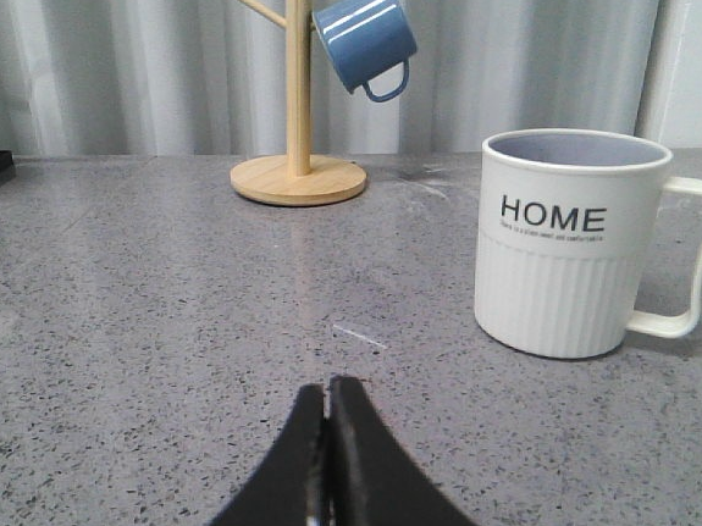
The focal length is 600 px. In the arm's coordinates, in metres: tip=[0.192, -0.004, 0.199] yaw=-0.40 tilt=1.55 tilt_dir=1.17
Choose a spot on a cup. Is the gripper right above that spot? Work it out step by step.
Cup: at (568, 242)
Where the gripper would land: below the image
Error right in the image ≈ 0.107 m
Error up in the image ≈ 0.157 m
Image right, in the arm's axes = (cos(yaw), sin(yaw)) = (cos(-0.40), sin(-0.40)) = (0.921, -0.389)
Image up, in the arm's axes = (-sin(yaw), cos(yaw)) = (0.389, 0.921)
Move = error right × image right + error up × image up = 0.107 × (0.921, -0.389) + 0.157 × (0.389, 0.921) = (0.160, 0.103) m
New position = tip + move = (0.192, -0.004) + (0.160, 0.103) = (0.352, 0.099) m
Distance to move = √(0.160² + 0.103²) = 0.190 m
Lined up (within 0.02 m)? 0.190 ≥ 0.02, so no
